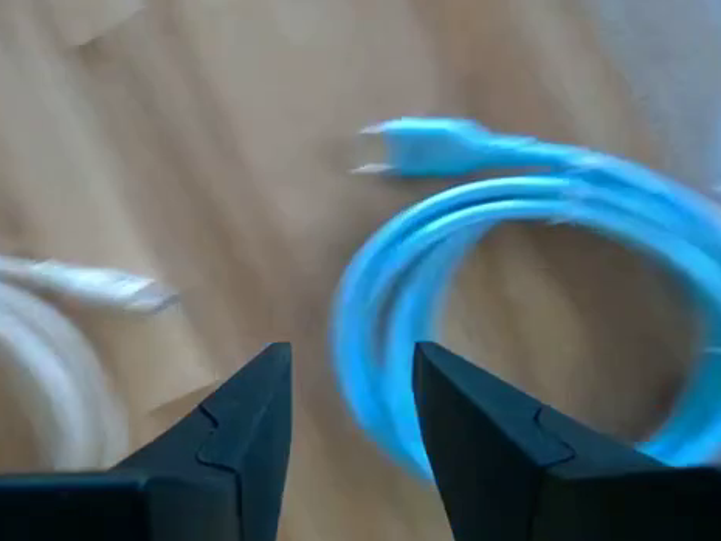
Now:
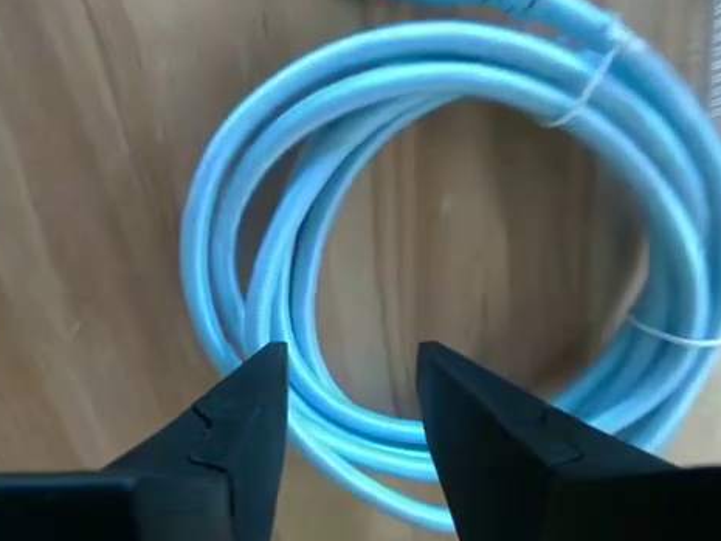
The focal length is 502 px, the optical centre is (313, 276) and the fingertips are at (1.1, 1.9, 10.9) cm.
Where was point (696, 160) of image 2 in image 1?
[687, 216]
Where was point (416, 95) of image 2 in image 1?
[465, 228]
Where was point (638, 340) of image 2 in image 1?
[710, 363]
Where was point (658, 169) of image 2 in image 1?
[659, 229]
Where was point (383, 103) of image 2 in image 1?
[447, 238]
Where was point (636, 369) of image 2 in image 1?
[720, 389]
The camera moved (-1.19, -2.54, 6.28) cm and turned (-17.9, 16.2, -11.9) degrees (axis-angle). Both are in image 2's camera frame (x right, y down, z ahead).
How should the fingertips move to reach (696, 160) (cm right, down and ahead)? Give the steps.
Same point in image 1: (687, 216)
Lens distortion: small
Without the rotation = (687, 216) rotated by (17.9, -16.2, 11.9) degrees = (535, 129)
Parallax in x = 535 − 696 = -161 px
Pixels from centre = 535 − 313 = 222 px
Depth = (focal length × move right − pixels from centre × move ahead) / parallax = (502 × (-1.19) − 222 × 6.28) / (-161) = (-597.38 − 1394.16) / (-161) = -1991.54 / (-161) = 12.4 cm
Right of the camera = (x − centre x) × depth / focal length = (696 − 313) × 12.4 / 502 = 9.5 cm
Down from the camera = (y − centre y) × depth / focal length = (160 − 276) × 12.4 / 502 = -2.9 cm
Offset = (right, down, depth) − fingertips = (9.5, -2.9, 12.4) − (1.1, 1.9, 10.9) = (8.4, -4.8, 1.5) cm
Would the fingertips close on that exact spot? no
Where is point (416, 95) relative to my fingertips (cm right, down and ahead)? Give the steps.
Same point in image 1: (465, 228)
Lens distortion: small
Without the rotation = (465, 228) rotated by (17.9, -16.2, 11.9) degrees = (347, 86)
Parallax in x = 347 − 416 = -69 px
Pixels from centre = 347 − 313 = 34 px
Depth = (focal length × move right − pixels from centre × move ahead) / parallax = (502 × (-1.19) − 34 × 6.28) / (-69) = (-597.38 − 213.52) / (-69) = -810.9 / (-69) = 11.8 cm
Right of the camera = (x − centre x) × depth / focal length = (416 − 313) × 11.8 / 502 = 2.4 cm
Down from the camera = (y − centre y) × depth / focal length = (95 − 276) × 11.8 / 502 = -4.3 cm
Offset = (right, down, depth) − fingertips = (2.4, -4.3, 11.8) − (1.1, 1.9, 10.9) = (1.3, -6.2, 0.9) cm
Would the fingertips close on that exact spot? no
